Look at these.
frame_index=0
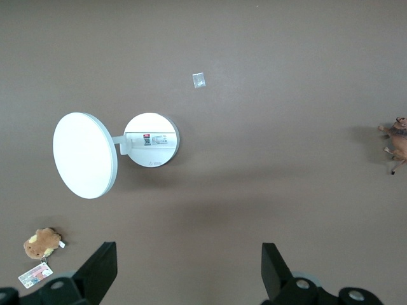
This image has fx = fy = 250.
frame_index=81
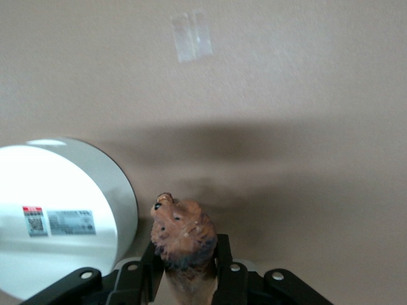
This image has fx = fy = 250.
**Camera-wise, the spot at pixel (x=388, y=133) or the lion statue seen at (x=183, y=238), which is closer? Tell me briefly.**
The lion statue seen at (x=183, y=238) sits closer.

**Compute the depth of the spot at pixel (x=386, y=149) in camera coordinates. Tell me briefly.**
Around 17.1 centimetres.

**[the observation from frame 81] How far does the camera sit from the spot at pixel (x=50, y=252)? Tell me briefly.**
That's 17.8 centimetres.

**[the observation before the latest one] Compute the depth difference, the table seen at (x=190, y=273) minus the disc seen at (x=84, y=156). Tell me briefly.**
The table seen at (x=190, y=273) sits 27.5 centimetres further back.

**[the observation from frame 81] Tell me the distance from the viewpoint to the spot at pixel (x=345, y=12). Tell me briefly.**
I'd estimate 15.5 centimetres.

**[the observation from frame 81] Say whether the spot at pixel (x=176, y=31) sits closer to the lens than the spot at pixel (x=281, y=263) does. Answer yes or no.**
yes

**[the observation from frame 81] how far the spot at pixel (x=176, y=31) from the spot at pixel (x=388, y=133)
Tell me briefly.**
~16.1 centimetres

